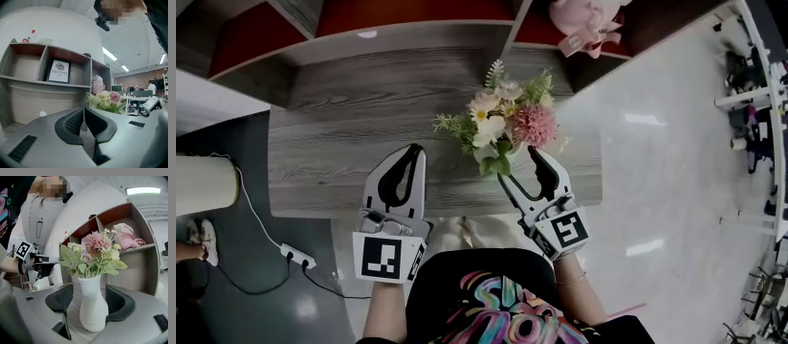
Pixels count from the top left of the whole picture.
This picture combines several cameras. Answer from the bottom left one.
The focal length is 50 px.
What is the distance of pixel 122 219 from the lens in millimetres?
245

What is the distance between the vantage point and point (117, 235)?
0.21 metres

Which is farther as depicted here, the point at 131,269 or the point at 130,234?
the point at 131,269

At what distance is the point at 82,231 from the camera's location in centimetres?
43.4

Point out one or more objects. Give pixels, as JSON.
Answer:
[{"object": "white vase", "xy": [93, 307]}, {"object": "flowers", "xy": [91, 256]}]

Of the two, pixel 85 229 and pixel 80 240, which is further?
pixel 80 240

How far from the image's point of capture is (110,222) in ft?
1.00

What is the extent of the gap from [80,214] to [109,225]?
20.66 inches

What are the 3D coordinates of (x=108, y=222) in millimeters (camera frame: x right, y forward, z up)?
(187, 301, 295)

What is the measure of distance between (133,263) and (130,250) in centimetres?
12.6

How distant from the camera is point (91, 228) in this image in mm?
393

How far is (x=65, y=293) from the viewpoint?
6.6 centimetres

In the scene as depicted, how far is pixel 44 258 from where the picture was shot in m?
0.16

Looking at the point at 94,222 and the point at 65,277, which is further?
the point at 65,277

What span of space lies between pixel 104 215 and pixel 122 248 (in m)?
0.26

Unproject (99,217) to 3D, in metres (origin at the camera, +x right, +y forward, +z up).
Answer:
(0.102, 0.268, 0.295)

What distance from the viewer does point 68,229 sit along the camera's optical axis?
745 millimetres

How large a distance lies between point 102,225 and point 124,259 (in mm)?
292
